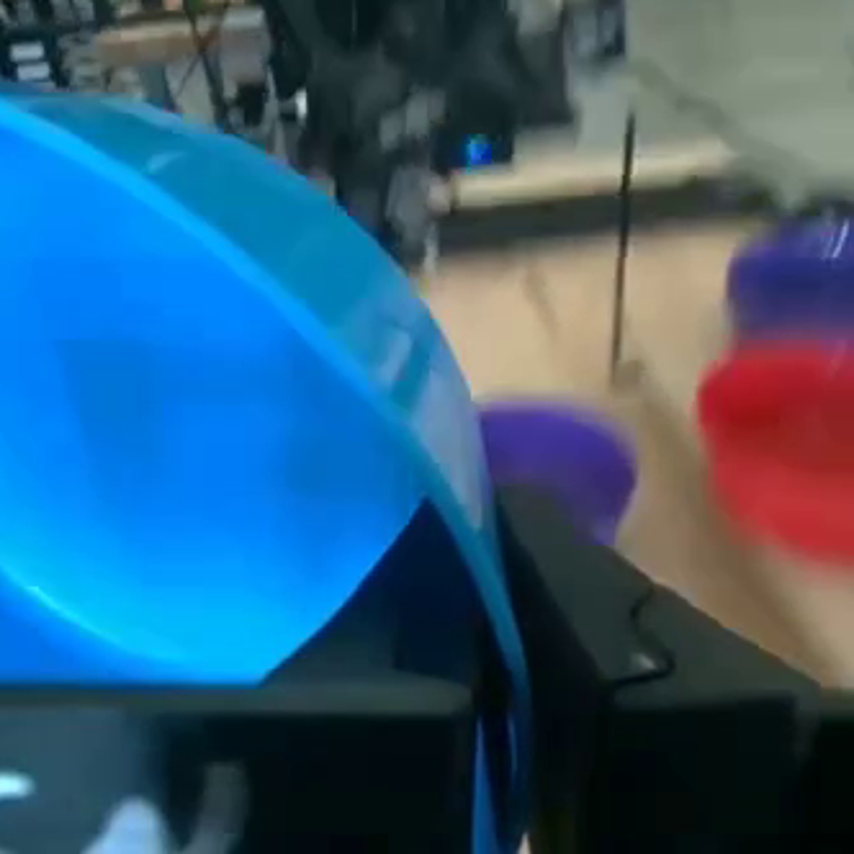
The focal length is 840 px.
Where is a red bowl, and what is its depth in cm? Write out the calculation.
Position in the image: (847, 441)
Edge pixels: (841, 348), (841, 562)
Span in the image = 562 - 348 = 214 px
True span ≈ 11.0 cm
Distance = focal length × true span / span in the image = 840 × 11.0 / 214 = 43.2 cm
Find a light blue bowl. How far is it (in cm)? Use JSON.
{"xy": [34, 420], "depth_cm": 14.1}
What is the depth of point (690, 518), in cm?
49.9
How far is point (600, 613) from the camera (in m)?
0.07
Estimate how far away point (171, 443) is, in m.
0.14
